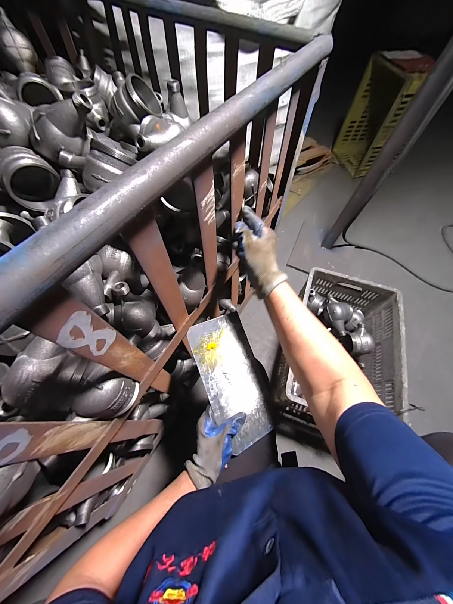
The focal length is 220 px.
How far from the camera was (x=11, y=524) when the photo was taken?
25.5cm

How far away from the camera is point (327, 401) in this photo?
0.967 feet

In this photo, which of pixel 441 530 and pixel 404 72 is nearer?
pixel 441 530

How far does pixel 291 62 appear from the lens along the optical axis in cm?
31.4

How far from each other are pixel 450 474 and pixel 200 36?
862mm

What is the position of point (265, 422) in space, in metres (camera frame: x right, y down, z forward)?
(0.075, 0.230, 0.417)

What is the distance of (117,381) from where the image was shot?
1.045 feet

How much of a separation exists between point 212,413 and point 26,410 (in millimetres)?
265

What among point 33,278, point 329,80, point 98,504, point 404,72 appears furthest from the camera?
point 329,80

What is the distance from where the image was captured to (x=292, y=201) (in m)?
1.381

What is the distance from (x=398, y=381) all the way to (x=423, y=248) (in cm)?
104.1

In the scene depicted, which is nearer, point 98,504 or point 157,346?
point 157,346

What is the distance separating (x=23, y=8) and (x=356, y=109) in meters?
1.655

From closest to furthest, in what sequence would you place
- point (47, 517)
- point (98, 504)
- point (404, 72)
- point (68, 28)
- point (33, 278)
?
point (33, 278), point (47, 517), point (98, 504), point (68, 28), point (404, 72)

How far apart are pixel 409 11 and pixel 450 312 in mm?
1978

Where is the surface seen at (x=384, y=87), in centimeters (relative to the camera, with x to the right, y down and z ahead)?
(93.0, -125.6, 125.2)

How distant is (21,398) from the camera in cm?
27.0

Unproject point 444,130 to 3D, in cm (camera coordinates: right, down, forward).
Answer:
(123.5, -97.4, 120.9)

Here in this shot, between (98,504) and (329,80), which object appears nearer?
(98,504)

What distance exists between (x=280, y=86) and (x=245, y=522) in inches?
21.26

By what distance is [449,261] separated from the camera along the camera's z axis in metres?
1.133

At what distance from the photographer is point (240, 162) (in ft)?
1.081

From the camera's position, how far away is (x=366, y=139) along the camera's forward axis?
1.504 metres
